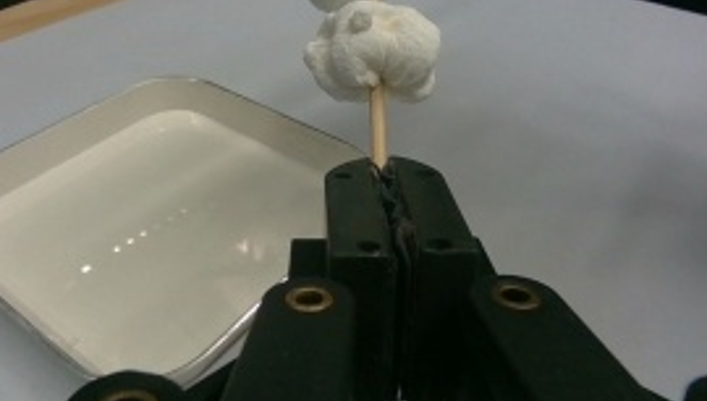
(1) Is the camera closer to the surface at x=574, y=66 than to the surface at x=297, y=114? (Y/N)
Solution: N.
(2) Is the camera closer to the surface at x=430, y=389 than to the surface at x=470, y=19? (Y/N)
Solution: Y.
(3) Is the camera closer to the surface at x=490, y=166 than to the surface at x=281, y=271? (Y/N)
Solution: N.
(4) How far apart, point to point, are the surface at x=297, y=114 and the surface at x=490, y=166? Answer in inches.
Solution: About 4.3 in.
(5) Please determine how far apart the surface at x=574, y=66 and the surface at x=17, y=176 are. Answer in inches.
Solution: About 13.2 in.
(6) From this vantage point, how far off is the surface at x=17, y=176? Answer in inches.
Solution: About 9.8 in.
(7) Length of the straight line joining the surface at x=430, y=389 and the surface at x=470, y=19? Answer in inches.
Solution: About 15.3 in.
